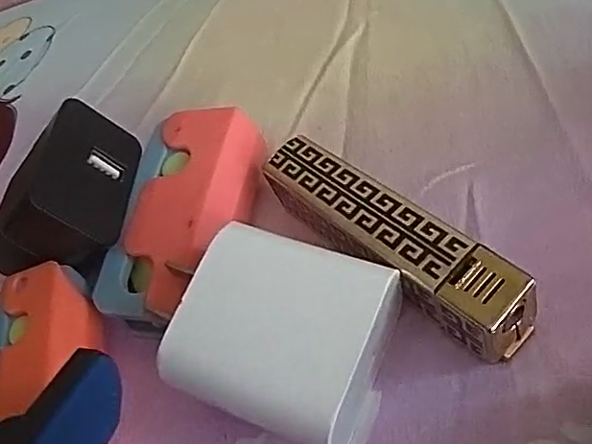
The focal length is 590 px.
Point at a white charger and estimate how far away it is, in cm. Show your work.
Location: (277, 334)
Edges: (244, 419), (316, 245)
Apparent size = sqrt((316 - 244)^2 + (419 - 245)^2) = 188 px
Actual size: about 4.0 cm
Depth = focal length * actual size / apparent size = 590 * 4.0 / 188 = 12.6 cm
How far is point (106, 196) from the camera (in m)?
0.159
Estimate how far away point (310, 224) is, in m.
0.158
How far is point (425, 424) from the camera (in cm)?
12.1
